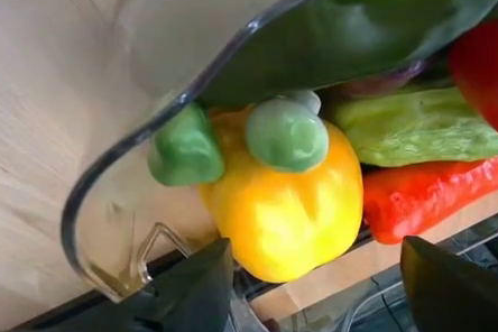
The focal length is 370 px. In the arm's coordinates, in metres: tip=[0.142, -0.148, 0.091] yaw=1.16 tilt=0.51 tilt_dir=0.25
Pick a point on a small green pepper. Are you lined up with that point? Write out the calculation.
Small green pepper: at (186, 164)
Going straight down, the gripper lands at: (275, 178)
Error right in the image: about -0.031 m
Error up in the image: about 0.016 m
Image right, in the arm's axes = (cos(yaw), sin(yaw)) = (cos(1.16), sin(1.16)) = (0.399, 0.917)
Image up, in the arm's axes = (-sin(yaw), cos(yaw)) = (-0.917, 0.399)
Move = error right * image right + error up * image up = -0.031 * (0.399, 0.917) + 0.016 * (-0.917, 0.399) = (-0.027, -0.022) m
Target = tip + move = (0.142, -0.148) + (-0.027, -0.022) = (0.115, -0.170) m
Distance to move = sqrt((-0.027)^2 + (-0.022)^2) = 0.035 m
Lined up (within 0.02 m)? 0.035 >= 0.02, so no
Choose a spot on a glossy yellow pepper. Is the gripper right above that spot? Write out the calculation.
Glossy yellow pepper: at (286, 214)
Going straight down, the gripper lands at: (275, 178)
Error right in the image: about 0.003 m
Error up in the image: about -0.016 m
Image right, in the arm's axes = (cos(yaw), sin(yaw)) = (cos(1.16), sin(1.16)) = (0.399, 0.917)
Image up, in the arm's axes = (-sin(yaw), cos(yaw)) = (-0.917, 0.399)
Move = error right * image right + error up * image up = 0.003 * (0.399, 0.917) + (-0.016) * (-0.917, 0.399) = (0.016, -0.004) m
Target = tip + move = (0.142, -0.148) + (0.016, -0.004) = (0.158, -0.152) m
Distance to move = sqrt(0.016^2 + (-0.004)^2) = 0.016 m
Lined up (within 0.02 m)? 0.016 < 0.02, so yes
